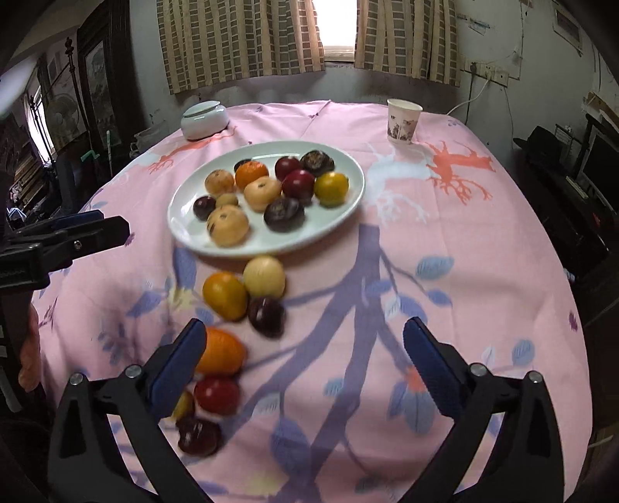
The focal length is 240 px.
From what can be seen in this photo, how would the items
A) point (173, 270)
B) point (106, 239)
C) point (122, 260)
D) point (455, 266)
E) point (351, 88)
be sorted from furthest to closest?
point (351, 88), point (122, 260), point (173, 270), point (455, 266), point (106, 239)

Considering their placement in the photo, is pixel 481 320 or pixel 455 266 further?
pixel 455 266

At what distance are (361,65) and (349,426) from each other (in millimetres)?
1127

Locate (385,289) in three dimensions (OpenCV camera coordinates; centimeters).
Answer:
(7.2, 3.3, 20.7)

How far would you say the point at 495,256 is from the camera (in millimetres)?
204

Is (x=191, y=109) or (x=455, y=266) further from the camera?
(x=191, y=109)

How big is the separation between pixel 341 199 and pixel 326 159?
8.7 cm

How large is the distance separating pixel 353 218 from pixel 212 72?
4.225 feet

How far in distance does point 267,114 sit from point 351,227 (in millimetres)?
536

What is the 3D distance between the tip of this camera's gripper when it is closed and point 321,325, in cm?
6.5

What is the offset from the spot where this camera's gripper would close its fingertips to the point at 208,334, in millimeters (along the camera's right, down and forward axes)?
(-69, 20, 19)

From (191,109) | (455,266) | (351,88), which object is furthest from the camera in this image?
(351,88)

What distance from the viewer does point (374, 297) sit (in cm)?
20.2

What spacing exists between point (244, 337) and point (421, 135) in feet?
1.69

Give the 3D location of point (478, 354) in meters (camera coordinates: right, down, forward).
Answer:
(0.142, 0.084, 0.146)

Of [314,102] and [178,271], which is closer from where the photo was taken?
[178,271]

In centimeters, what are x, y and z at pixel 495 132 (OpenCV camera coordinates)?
(95.7, -60.9, 80.4)

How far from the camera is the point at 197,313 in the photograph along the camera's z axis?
0.661ft

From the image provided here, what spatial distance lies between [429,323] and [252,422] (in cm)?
16.2

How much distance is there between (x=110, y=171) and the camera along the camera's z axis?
126.3 centimetres

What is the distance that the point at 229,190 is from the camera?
30.5cm

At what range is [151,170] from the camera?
0.45 meters

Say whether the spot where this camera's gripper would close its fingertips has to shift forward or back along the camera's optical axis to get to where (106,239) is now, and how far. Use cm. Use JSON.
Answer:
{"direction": "back", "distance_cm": 2.4}

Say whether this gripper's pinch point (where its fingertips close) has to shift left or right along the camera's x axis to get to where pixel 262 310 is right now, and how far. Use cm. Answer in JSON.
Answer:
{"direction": "left", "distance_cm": 3.4}

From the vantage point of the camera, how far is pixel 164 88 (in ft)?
3.50

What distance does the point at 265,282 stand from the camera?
19.0 centimetres

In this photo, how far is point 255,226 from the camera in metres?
0.27
